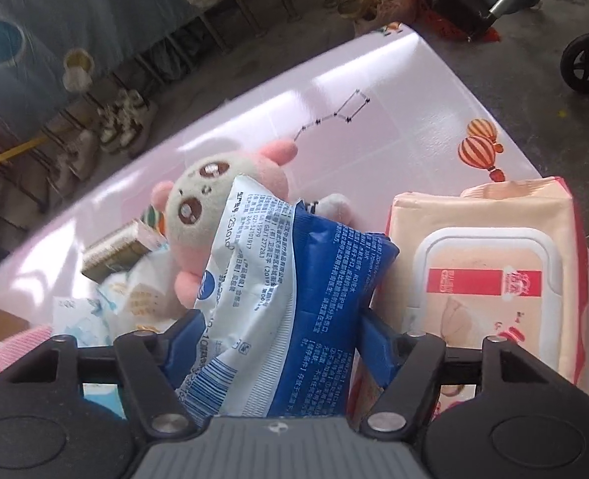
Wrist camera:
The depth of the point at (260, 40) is 122.0 centimeters.
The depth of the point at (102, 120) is 135.4 centimeters.
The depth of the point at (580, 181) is 58.7 centimeters.
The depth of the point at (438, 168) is 25.3 centimeters.
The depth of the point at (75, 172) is 126.8 centimeters.
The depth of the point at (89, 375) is 7.7 centimeters.
